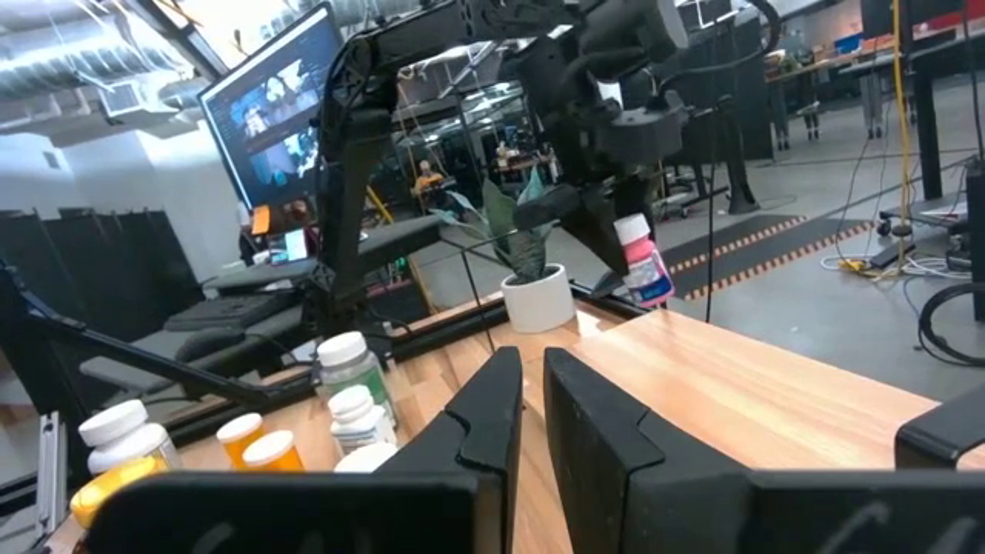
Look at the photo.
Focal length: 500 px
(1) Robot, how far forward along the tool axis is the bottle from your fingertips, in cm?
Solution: Close to 32.4 centimetres.
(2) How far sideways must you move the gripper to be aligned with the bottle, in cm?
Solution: Should be 12.7 centimetres to the right.
